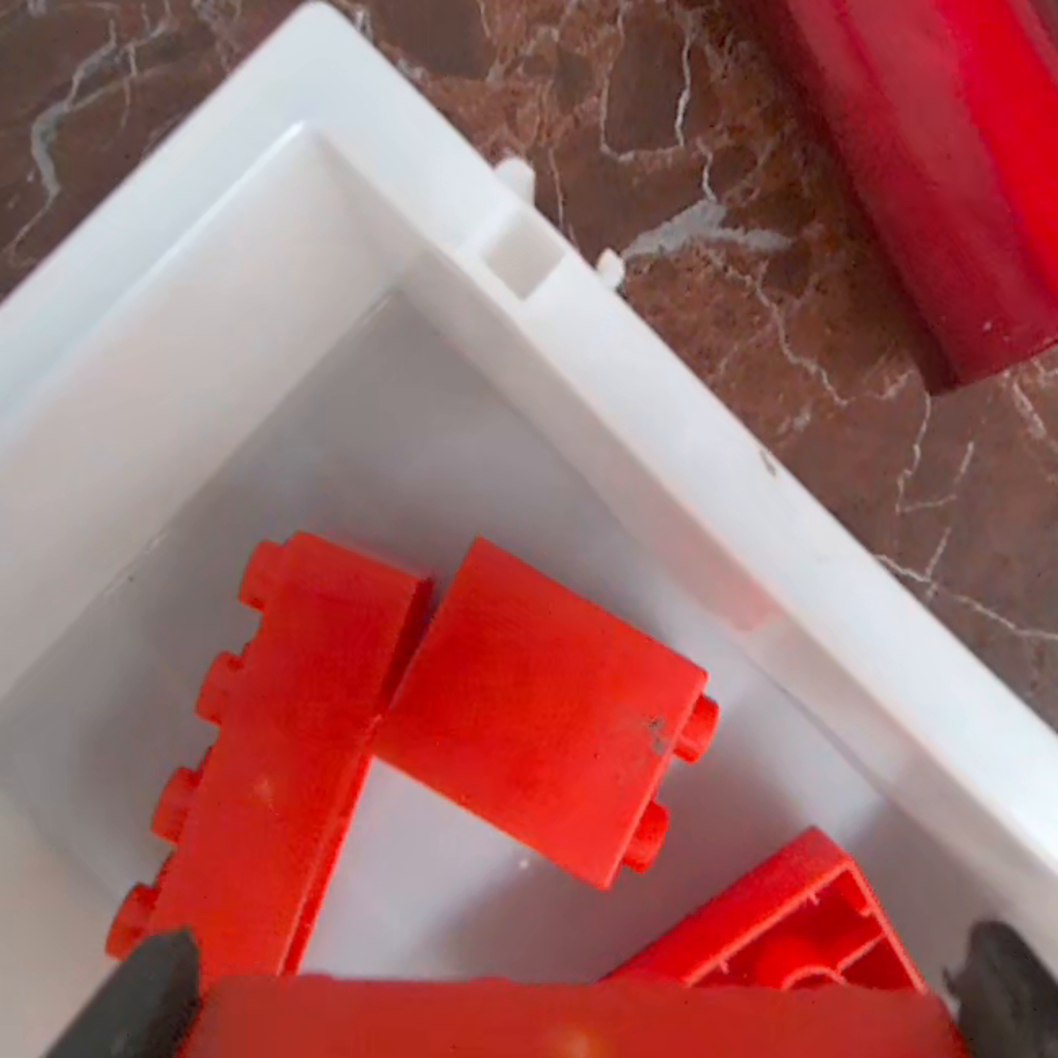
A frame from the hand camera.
Query: Estimate the red lego @ (548, 711)'s real width, not how big it looks in the image.
Result: 38 mm or so.
